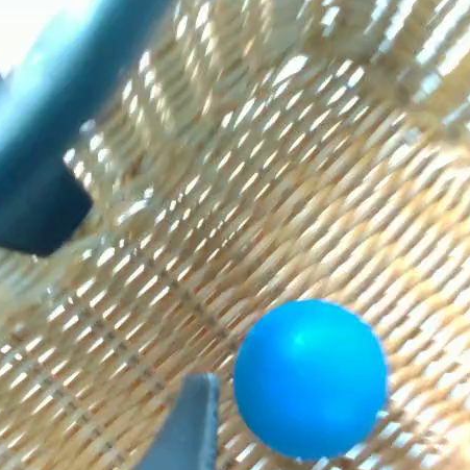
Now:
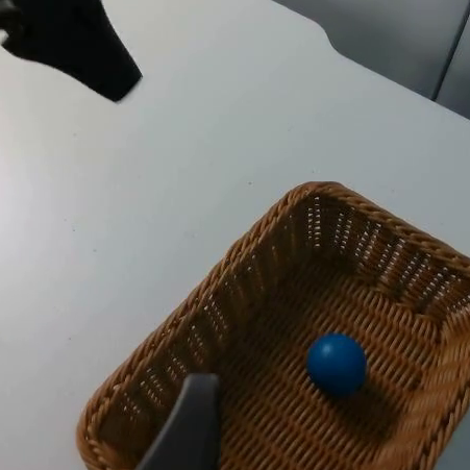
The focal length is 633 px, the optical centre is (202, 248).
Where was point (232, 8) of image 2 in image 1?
out of view
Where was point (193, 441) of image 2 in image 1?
on the gripper
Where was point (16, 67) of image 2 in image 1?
out of view
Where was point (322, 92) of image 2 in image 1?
out of view
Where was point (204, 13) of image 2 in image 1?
out of view
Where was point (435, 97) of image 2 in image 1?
out of view
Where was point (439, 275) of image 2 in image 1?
out of view
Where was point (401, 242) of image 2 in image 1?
out of view
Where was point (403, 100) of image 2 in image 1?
out of view
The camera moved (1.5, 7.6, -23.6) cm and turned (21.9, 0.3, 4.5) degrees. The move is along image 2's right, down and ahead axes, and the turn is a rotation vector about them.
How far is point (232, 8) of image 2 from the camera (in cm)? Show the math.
In image 1: out of view, so can't triangulate
Depth ≈ 78.7 cm
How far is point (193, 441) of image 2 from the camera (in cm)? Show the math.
In image 1: it moves with the camera, so can't triangulate
Depth ≈ 9.0 cm
